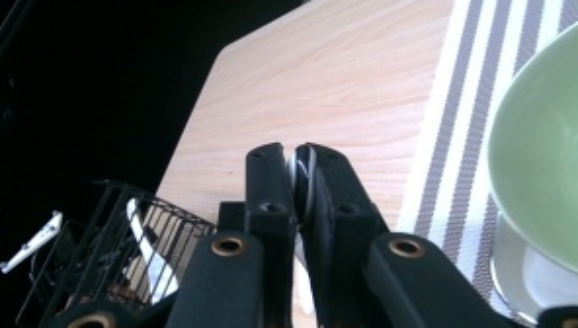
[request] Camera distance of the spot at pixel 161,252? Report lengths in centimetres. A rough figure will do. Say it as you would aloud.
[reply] fifty-eight centimetres
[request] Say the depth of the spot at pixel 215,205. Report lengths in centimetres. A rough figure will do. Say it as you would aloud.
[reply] fifty-two centimetres
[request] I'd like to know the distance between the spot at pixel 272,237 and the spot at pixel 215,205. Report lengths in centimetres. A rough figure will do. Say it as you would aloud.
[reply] forty-five centimetres
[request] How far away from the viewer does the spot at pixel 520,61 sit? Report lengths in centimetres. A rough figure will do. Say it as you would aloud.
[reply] twenty-nine centimetres
